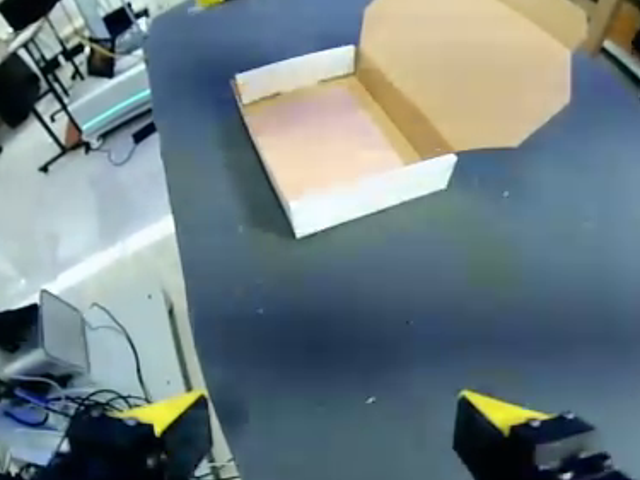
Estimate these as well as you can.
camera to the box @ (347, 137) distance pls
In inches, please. ~13.6 in.
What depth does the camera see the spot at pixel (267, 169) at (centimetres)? ~32.2 cm.
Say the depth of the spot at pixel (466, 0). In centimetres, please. ~27.4 cm.
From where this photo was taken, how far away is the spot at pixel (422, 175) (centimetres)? ~27.9 cm.
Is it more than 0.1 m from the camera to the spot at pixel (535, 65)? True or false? True.
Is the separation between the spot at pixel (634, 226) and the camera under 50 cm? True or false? True.
